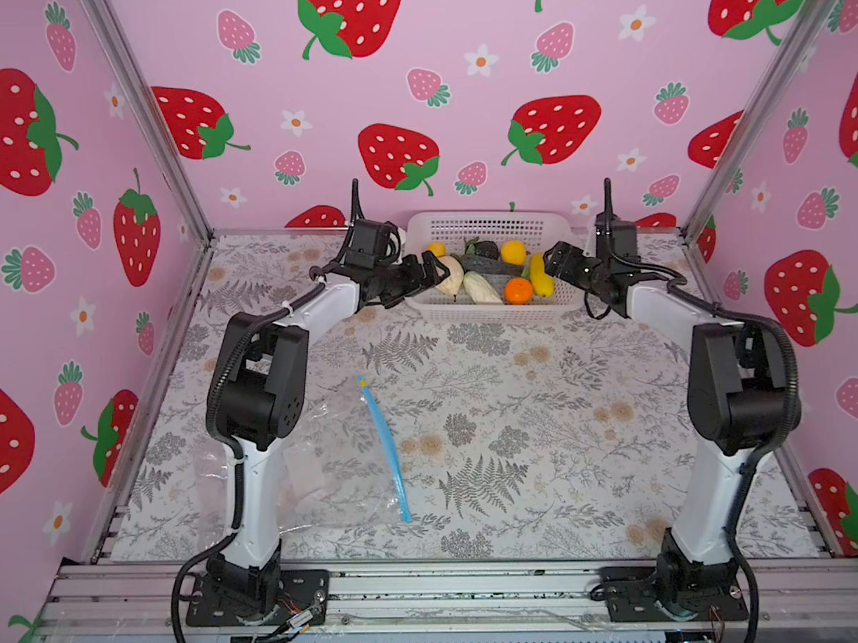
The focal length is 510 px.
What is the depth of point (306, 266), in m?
1.18
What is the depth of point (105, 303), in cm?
87.5
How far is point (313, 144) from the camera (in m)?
1.09
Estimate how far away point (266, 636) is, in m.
0.72
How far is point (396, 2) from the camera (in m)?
0.88
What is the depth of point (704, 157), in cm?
112.0
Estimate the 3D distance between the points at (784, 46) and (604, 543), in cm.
92.0
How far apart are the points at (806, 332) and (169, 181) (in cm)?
128.5
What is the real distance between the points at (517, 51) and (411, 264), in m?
0.44
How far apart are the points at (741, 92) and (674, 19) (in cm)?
22.7
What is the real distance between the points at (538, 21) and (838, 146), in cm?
53.2
